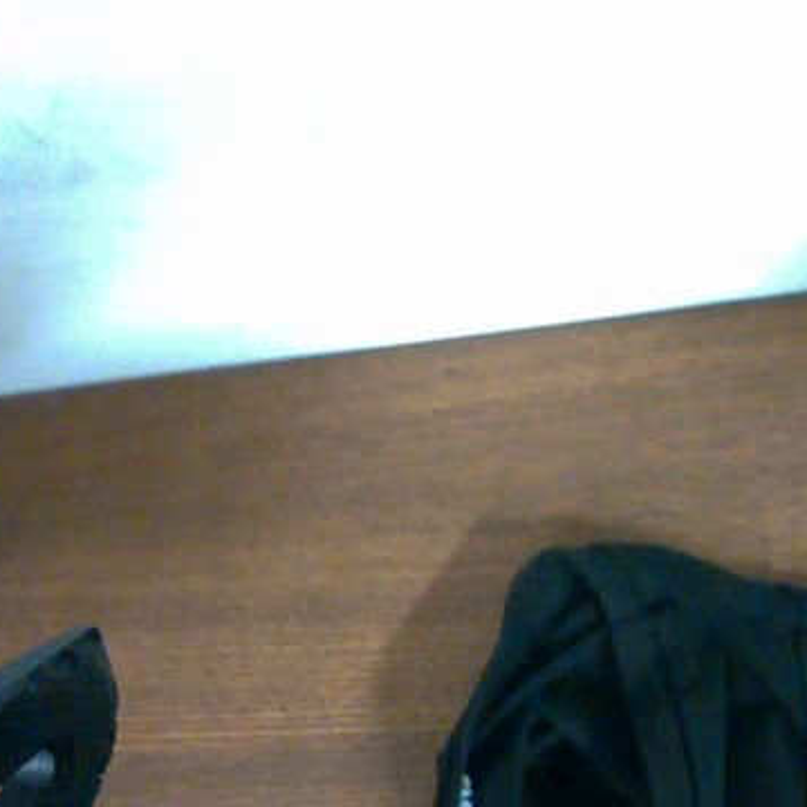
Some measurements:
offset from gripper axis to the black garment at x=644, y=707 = right: 56 mm; down: 117 mm
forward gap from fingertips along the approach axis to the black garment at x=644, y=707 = 96 mm
